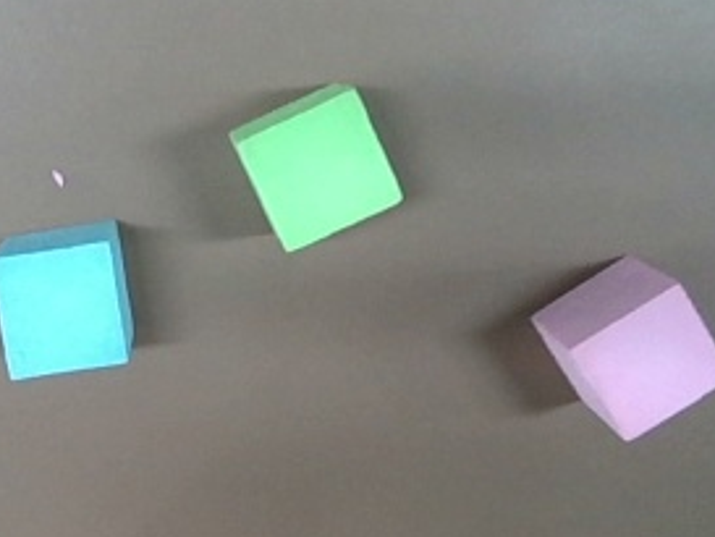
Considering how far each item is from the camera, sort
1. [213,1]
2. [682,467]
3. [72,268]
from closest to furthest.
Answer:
[72,268]
[213,1]
[682,467]

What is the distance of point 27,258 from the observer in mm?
466

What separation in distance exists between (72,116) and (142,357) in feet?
0.445

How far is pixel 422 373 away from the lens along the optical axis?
0.577 meters

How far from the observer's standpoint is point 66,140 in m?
0.510

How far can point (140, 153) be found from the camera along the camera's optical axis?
20.45 inches

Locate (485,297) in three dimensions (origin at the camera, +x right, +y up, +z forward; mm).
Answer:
(68, -16, 573)

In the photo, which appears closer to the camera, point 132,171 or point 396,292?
point 132,171

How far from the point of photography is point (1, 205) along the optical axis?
1.677 feet

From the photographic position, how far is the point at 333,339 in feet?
1.846

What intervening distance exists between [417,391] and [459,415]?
0.028m

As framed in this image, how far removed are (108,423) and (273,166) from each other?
7.20 inches

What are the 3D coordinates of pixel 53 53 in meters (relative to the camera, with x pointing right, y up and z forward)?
(-0.154, 0.110, 0.499)

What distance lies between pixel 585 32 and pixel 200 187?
21.4cm

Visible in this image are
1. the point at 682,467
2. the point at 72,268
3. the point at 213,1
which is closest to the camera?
the point at 72,268

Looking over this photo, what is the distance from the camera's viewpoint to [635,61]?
558 mm

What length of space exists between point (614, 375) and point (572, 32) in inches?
6.95

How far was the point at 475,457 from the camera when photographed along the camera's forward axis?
59.5 centimetres

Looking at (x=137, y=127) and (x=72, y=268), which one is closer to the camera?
(x=72, y=268)

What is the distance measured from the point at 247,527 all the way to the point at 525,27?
0.312 m

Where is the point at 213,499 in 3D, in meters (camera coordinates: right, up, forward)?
(-0.082, -0.131, 0.571)

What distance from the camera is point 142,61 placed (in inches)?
20.04
